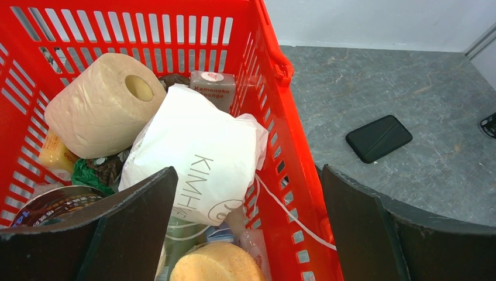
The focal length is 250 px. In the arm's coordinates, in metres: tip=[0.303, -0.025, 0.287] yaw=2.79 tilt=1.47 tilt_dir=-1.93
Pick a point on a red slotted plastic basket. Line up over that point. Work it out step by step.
Red slotted plastic basket: pixel (185, 35)
Where the gripper would land: (228, 238)
Offset right in the picture ≈ -0.077 m
Offset up in the picture ≈ 0.239 m
Picture right, in the arm's axes = (cos(yaw), sin(yaw)) = (cos(2.79), sin(2.79)) = (-0.939, 0.344)
Picture up, in the arm's axes = (-sin(yaw), cos(yaw)) = (-0.344, -0.939)
Move = offset right × picture right + offset up × picture up = -0.077 × (-0.939, 0.344) + 0.239 × (-0.344, -0.939) = (-0.010, -0.251) m
Target = tip + move = (0.303, -0.025) + (-0.010, -0.251) = (0.293, -0.276) m
Length of the move = √((-0.010)² + (-0.251)²) = 0.251 m
Already lined up (within 0.02 m)? 0.251 ≥ 0.02, so no
